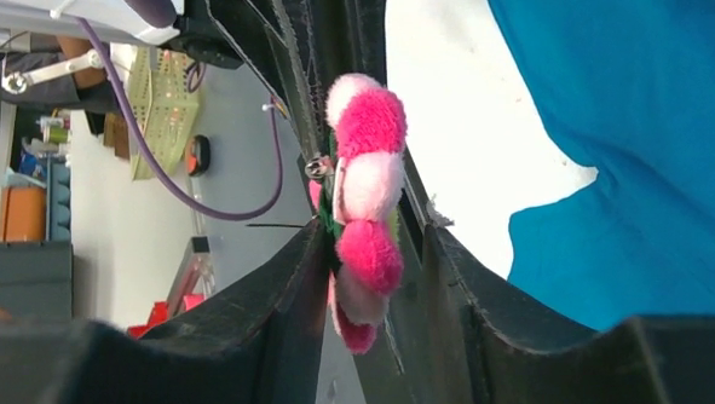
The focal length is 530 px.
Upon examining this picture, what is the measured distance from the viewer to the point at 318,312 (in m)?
0.12

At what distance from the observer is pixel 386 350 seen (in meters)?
0.43

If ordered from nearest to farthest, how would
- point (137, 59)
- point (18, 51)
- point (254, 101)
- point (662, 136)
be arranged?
1. point (662, 136)
2. point (254, 101)
3. point (18, 51)
4. point (137, 59)

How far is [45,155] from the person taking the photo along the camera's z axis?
2723 mm

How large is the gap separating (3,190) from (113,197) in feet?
1.49

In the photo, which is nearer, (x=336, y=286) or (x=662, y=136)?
(x=336, y=286)

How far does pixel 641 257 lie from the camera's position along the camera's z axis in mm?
240

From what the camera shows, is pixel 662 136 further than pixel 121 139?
No

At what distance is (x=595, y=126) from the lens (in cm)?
25.9

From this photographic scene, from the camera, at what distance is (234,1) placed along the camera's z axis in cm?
16.9

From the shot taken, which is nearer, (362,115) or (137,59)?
(362,115)

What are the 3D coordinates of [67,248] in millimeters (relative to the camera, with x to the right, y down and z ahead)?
(-1226, 194, 2293)

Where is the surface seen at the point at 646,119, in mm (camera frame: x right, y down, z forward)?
(135, -39, 235)

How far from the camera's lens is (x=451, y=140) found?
14.19 inches

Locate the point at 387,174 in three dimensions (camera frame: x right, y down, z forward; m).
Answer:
(0.006, -0.006, 0.107)

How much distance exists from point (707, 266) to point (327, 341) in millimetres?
378

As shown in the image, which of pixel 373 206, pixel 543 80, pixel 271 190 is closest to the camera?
pixel 373 206

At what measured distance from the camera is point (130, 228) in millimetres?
2589

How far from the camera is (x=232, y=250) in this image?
791 mm

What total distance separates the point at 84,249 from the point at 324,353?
2.28 m

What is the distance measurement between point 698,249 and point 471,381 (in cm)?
18.7

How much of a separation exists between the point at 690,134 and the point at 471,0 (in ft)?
0.58

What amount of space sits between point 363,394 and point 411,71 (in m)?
0.28
